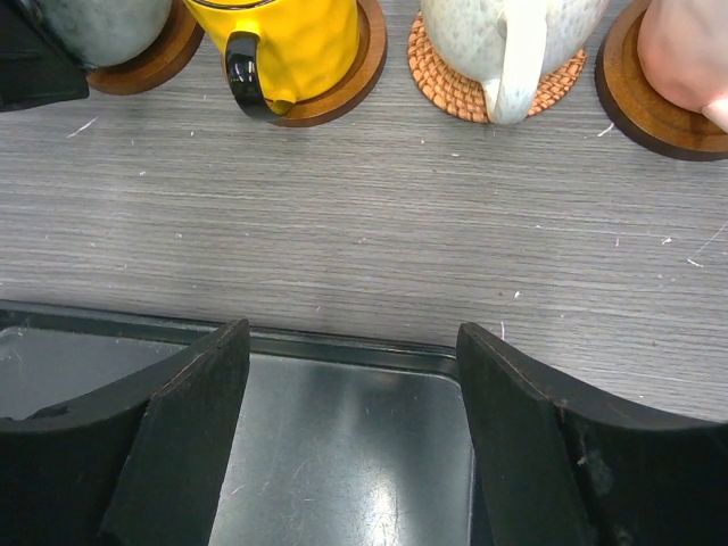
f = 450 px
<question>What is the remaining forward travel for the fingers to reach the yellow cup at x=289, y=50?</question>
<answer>153 mm.</answer>
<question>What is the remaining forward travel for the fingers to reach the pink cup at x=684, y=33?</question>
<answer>141 mm.</answer>
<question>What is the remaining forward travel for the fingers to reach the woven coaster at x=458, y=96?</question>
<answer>175 mm.</answer>
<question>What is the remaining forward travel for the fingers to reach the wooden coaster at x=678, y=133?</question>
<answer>134 mm.</answer>
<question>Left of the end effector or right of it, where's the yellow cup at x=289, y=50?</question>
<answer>Left.</answer>
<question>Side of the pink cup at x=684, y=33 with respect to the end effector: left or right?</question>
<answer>Right.</answer>
